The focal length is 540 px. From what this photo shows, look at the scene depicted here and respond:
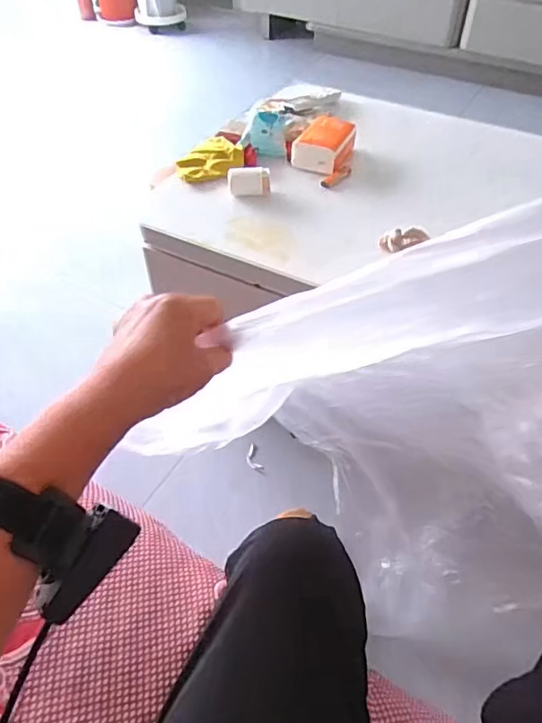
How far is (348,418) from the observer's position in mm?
752

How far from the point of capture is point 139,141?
2.341 metres

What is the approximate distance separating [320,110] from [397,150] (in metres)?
0.217

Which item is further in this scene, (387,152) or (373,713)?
(387,152)

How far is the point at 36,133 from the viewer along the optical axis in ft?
7.256

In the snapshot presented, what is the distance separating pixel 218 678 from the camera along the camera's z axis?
1.503 feet

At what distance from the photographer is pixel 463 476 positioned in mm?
731

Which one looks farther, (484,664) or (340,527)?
(340,527)

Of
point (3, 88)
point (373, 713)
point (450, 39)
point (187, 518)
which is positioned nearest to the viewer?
point (373, 713)

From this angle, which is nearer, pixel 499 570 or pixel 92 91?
pixel 499 570

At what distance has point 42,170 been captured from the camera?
220.8cm

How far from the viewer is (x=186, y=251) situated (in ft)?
3.206

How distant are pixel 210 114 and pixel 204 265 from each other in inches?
69.94

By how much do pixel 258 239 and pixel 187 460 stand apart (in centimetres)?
50.7

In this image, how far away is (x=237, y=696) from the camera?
1.478ft

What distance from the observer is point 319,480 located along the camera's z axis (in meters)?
1.125

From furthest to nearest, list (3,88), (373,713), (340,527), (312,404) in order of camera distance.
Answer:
(3,88)
(340,527)
(312,404)
(373,713)

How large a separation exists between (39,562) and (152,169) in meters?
2.262

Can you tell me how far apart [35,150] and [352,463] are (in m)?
2.037

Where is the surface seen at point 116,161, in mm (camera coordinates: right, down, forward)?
(-665, -858, 2299)

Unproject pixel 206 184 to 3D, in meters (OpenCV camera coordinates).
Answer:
(-0.125, -0.344, 1.039)

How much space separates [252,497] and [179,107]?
6.585ft

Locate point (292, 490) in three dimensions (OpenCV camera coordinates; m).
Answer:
(0.044, 0.268, 1.112)
